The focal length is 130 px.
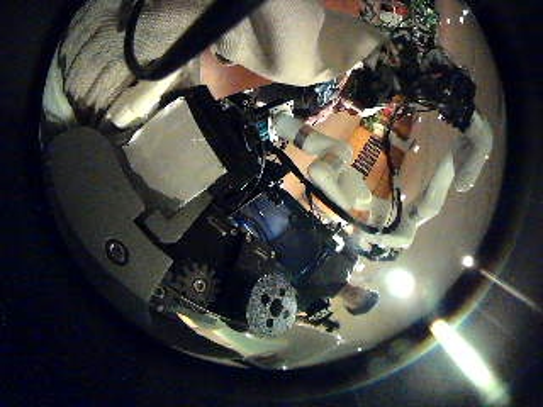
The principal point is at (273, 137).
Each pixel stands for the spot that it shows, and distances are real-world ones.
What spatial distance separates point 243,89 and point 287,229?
0.795 m

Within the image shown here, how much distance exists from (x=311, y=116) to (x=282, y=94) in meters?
0.268

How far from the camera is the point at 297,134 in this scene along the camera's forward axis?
0.450 metres

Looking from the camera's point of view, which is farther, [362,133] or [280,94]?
[362,133]

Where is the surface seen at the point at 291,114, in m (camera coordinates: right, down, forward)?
(0.078, -0.101, 0.561)

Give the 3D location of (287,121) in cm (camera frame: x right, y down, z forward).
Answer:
(5.4, -6.2, 48.9)

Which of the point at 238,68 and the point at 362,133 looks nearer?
the point at 238,68

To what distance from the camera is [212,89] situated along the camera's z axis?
0.257 metres

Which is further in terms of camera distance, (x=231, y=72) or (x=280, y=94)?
(x=280, y=94)

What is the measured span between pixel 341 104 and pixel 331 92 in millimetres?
197

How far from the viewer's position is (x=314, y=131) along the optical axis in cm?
43.4

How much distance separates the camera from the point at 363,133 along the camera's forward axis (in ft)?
16.692

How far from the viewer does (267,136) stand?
0.548m

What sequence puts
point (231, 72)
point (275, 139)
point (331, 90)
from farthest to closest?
1. point (331, 90)
2. point (275, 139)
3. point (231, 72)

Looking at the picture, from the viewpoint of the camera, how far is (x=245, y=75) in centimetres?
29.1

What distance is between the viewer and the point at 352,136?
17.012 ft

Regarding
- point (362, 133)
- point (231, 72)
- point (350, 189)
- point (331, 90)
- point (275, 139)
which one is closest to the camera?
point (231, 72)

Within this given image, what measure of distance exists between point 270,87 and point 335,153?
2.571 ft

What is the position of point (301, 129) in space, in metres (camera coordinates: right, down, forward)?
(0.099, -0.027, 0.451)

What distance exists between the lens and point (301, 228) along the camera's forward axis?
653 mm

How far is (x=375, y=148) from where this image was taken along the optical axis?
4.668m

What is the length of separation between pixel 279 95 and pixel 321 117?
36.2 cm

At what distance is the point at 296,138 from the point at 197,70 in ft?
1.187
